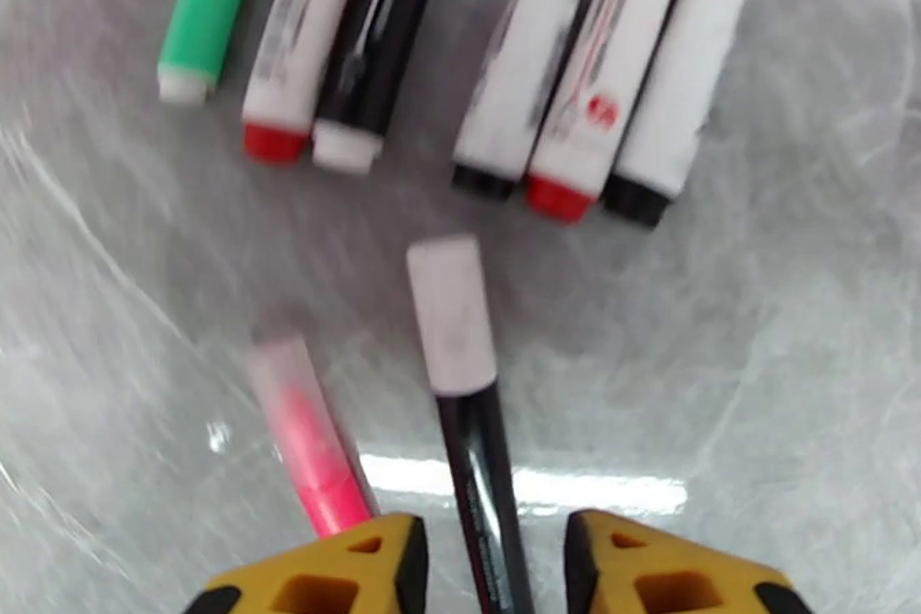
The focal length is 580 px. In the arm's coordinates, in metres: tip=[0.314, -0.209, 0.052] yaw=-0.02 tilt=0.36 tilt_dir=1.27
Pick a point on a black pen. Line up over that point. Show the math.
Black pen: pixel (480, 463)
Spot straight below the gripper: (495, 449)
Gap right in the image ~ -0.003 m
Gap up in the image ~ -0.003 m
Image right, in the arm's axes = (cos(yaw), sin(yaw)) = (cos(-0.02), sin(-0.02)) = (1.000, -0.020)
Image up, in the arm's axes = (-sin(yaw), cos(yaw)) = (0.020, 1.000)
Move = gap right * image right + gap up * image up = -0.003 * (1.000, -0.020) + (-0.003) * (0.020, 1.000) = (-0.003, -0.003) m
Target = tip + move = (0.314, -0.209) + (-0.003, -0.003) = (0.311, -0.212) m
Distance to move = sqrt((-0.003)**2 + (-0.003)**2) = 0.004 m
Lined up to begin with (within 0.02 m)? 0.004 < 0.02, so yes
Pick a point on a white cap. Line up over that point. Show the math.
White cap: pixel (448, 313)
Spot straight below the gripper: (495, 449)
Gap right in the image ~ -0.010 m
Gap up in the image ~ 0.032 m
Image right, in the arm's axes = (cos(yaw), sin(yaw)) = (cos(-0.02), sin(-0.02)) = (1.000, -0.020)
Image up, in the arm's axes = (-sin(yaw), cos(yaw)) = (0.020, 1.000)
Move = gap right * image right + gap up * image up = -0.010 * (1.000, -0.020) + 0.032 * (0.020, 1.000) = (-0.009, 0.032) m
Target = tip + move = (0.314, -0.209) + (-0.009, 0.032) = (0.305, -0.177) m
Distance to move = sqrt((-0.009)**2 + 0.032**2) = 0.033 m
Lined up to begin with (within 0.02 m)? 0.033 >= 0.02, so no
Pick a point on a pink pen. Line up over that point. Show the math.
Pink pen: pixel (315, 436)
Spot straight below the gripper: (495, 449)
Gap right in the image ~ -0.041 m
Gap up in the image ~ 0.002 m
Image right, in the arm's axes = (cos(yaw), sin(yaw)) = (cos(-0.02), sin(-0.02)) = (1.000, -0.020)
Image up, in the arm's axes = (-sin(yaw), cos(yaw)) = (0.020, 1.000)
Move = gap right * image right + gap up * image up = -0.041 * (1.000, -0.020) + 0.002 * (0.020, 1.000) = (-0.041, 0.003) m
Target = tip + move = (0.314, -0.209) + (-0.041, 0.003) = (0.273, -0.206) m
Distance to move = sqrt((-0.041)**2 + 0.003**2) = 0.041 m
Lined up to begin with (within 0.02 m)? 0.041 >= 0.02, so no
